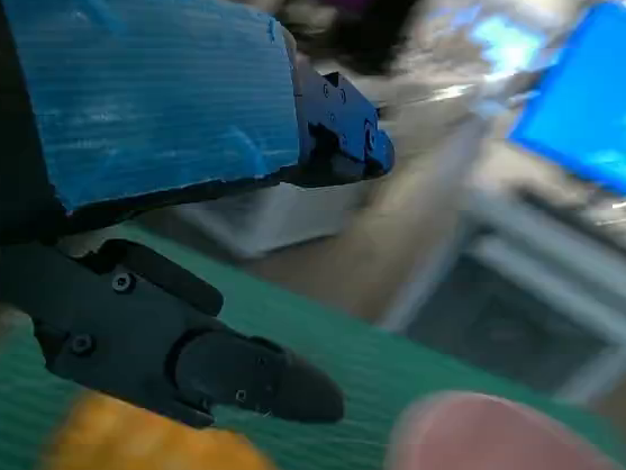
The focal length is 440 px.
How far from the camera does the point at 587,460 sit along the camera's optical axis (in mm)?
270

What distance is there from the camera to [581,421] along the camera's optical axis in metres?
0.454

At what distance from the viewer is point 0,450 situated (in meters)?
0.213

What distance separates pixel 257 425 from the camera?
0.289m

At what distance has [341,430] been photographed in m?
0.315

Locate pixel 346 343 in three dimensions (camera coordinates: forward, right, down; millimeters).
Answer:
(397, 30, 98)

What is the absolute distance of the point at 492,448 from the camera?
0.897 feet

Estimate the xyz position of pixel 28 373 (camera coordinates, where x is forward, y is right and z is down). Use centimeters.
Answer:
(25.1, -16.7, 8.1)

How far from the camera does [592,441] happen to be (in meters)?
0.431

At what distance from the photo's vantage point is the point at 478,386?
42.9 cm

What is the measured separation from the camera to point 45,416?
236 mm
